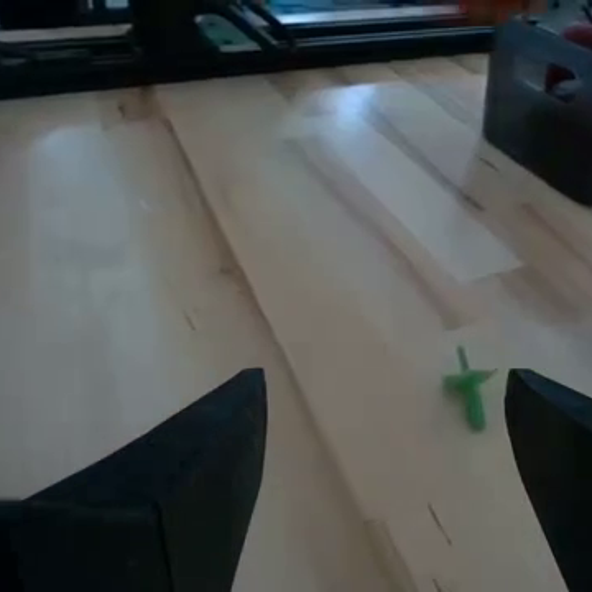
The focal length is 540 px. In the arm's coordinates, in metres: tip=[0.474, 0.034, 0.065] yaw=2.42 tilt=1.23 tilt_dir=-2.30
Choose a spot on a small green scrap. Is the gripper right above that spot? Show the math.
Small green scrap: at (471, 397)
Where the gripper would land: (373, 556)
Error right in the image ≈ 0.039 m
Error up in the image ≈ 0.060 m
Image right, in the arm's axes = (cos(yaw), sin(yaw)) = (cos(2.42), sin(2.42)) = (-0.751, 0.661)
Image up, in the arm's axes = (-sin(yaw), cos(yaw)) = (-0.661, -0.751)
Move = error right × image right + error up × image up = 0.039 × (-0.751, 0.661) + 0.060 × (-0.661, -0.751) = (-0.069, -0.019) m
Target = tip + move = (0.474, 0.034) + (-0.069, -0.019) = (0.405, 0.015) m
Distance to move = √((-0.069)² + (-0.019)²) = 0.072 m
Lined up (within 0.02 m)? 0.072 ≥ 0.02, so no
